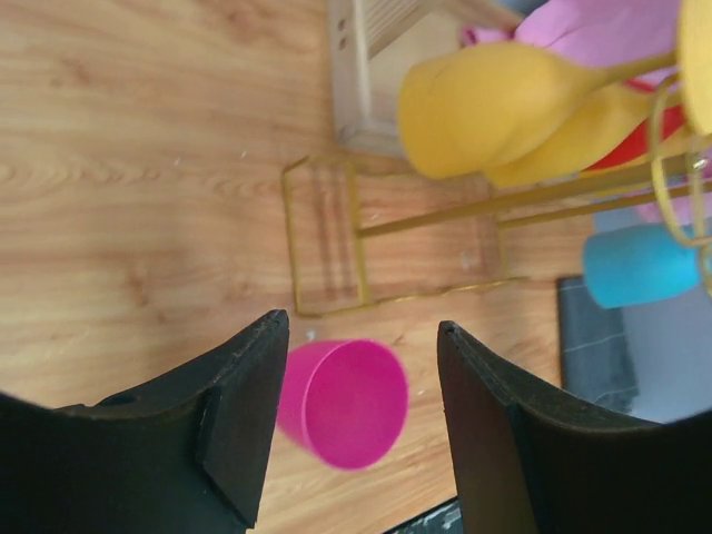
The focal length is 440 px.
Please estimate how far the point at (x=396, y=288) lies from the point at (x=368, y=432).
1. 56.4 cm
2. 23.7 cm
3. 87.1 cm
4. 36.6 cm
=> 2. 23.7 cm
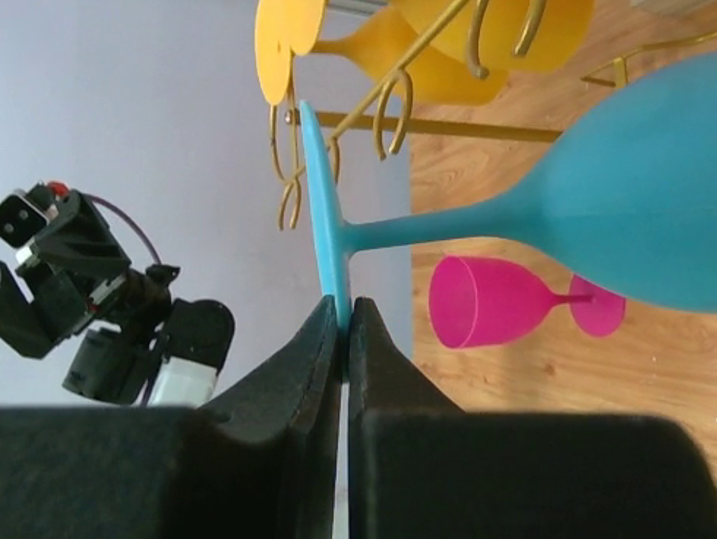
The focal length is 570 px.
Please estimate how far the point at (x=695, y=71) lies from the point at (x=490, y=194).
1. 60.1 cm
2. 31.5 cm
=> 1. 60.1 cm
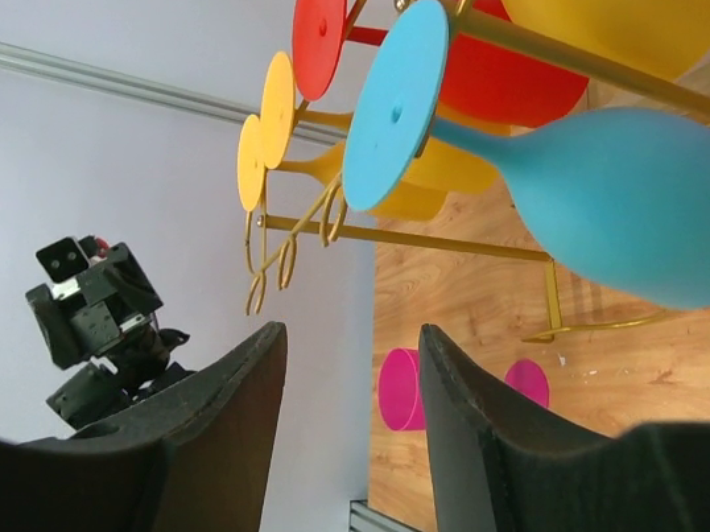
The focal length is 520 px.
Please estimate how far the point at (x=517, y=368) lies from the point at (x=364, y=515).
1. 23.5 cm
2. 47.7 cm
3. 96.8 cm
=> 2. 47.7 cm
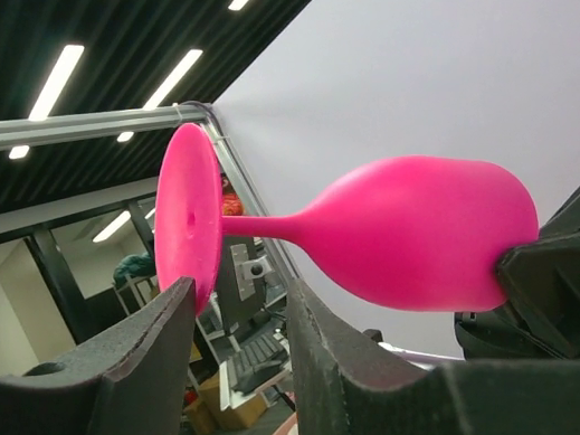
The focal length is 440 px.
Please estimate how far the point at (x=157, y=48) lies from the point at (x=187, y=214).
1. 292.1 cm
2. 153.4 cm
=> 1. 292.1 cm
